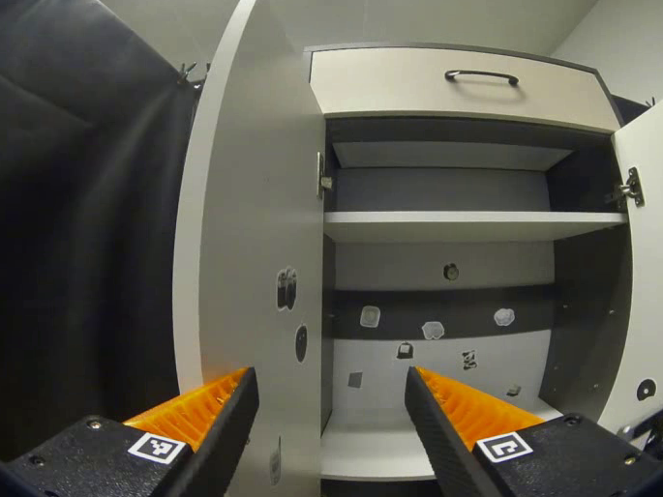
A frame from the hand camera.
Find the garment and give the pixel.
not in view
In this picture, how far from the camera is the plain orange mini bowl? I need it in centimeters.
not in view
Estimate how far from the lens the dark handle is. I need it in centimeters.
39.4
